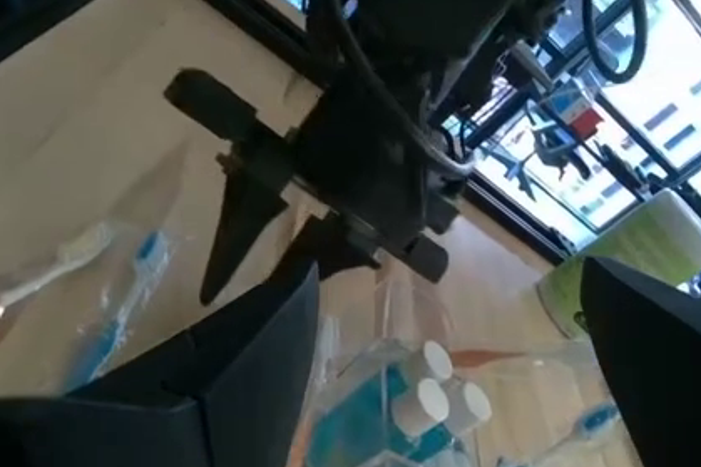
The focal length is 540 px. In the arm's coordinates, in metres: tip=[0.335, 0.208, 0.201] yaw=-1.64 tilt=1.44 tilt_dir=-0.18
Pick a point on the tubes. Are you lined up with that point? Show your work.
Tubes: at (422, 394)
Going straight down, the gripper lands: below the image
Offset right in the image ≈ 0.092 m
Offset up in the image ≈ 0.092 m
Image right, in the arm's axes = (cos(yaw), sin(yaw)) = (cos(-1.64), sin(-1.64)) = (-0.069, -0.998)
Image up, in the arm's axes = (-sin(yaw), cos(yaw)) = (0.998, -0.069)
Move = offset right × image right + offset up × image up = 0.092 × (-0.069, -0.998) + 0.092 × (0.998, -0.069) = (0.085, -0.098) m
Target = tip + move = (0.335, 0.208) + (0.085, -0.098) = (0.420, 0.110) m
Distance to move = √(0.085² + (-0.098)²) = 0.130 m
Lined up (within 0.02 m)? 0.130 ≥ 0.02, so no
